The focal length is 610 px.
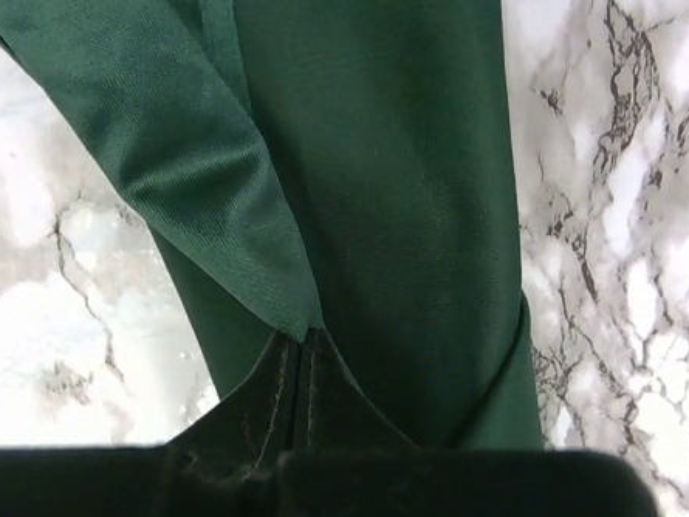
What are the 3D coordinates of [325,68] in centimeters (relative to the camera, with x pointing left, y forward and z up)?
(0.5, 15.6, 4.9)

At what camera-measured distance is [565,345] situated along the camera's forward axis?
0.181m

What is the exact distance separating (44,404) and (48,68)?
0.109 metres

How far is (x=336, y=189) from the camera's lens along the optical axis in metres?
0.164

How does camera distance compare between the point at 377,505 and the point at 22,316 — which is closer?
the point at 377,505

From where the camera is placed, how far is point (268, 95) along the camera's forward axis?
157 millimetres

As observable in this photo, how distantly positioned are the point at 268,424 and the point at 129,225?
0.350 feet

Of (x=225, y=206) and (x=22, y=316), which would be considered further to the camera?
(x=22, y=316)

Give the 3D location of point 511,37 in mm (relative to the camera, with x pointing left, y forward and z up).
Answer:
(-42, 155, 56)

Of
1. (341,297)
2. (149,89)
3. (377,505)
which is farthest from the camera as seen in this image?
(341,297)

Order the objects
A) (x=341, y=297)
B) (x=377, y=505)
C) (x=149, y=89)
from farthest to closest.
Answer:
1. (x=341, y=297)
2. (x=149, y=89)
3. (x=377, y=505)

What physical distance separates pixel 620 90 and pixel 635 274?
0.169 ft

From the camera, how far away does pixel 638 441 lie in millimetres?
190

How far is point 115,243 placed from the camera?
177mm

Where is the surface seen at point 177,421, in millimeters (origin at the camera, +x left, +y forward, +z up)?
(54, 195, -53)

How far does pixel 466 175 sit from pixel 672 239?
6.1 cm

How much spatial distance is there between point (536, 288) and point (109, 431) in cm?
14.3

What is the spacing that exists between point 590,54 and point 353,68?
60mm

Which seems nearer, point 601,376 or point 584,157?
point 584,157

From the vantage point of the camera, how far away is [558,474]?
0.109 feet

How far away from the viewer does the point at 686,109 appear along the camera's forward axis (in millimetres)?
159

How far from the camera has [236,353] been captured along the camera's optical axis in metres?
0.168

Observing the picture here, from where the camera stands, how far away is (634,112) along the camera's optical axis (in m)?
0.160
